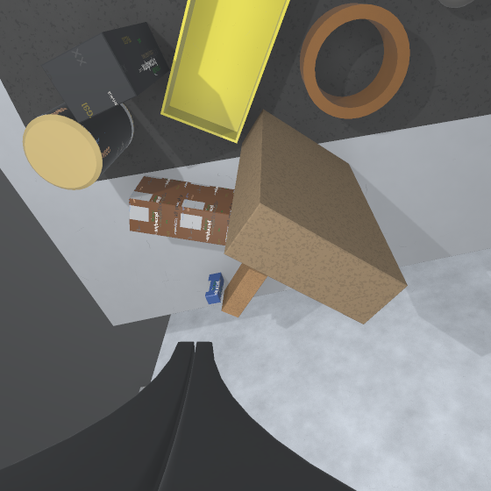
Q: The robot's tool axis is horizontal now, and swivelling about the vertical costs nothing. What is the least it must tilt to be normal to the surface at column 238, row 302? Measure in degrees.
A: 90 degrees
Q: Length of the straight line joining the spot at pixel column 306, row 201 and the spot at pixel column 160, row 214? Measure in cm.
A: 20.9 cm
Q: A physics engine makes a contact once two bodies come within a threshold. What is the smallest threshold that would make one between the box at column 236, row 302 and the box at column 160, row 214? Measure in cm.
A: 4.6 cm
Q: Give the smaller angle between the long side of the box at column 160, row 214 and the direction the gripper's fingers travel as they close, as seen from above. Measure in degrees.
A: 8 degrees
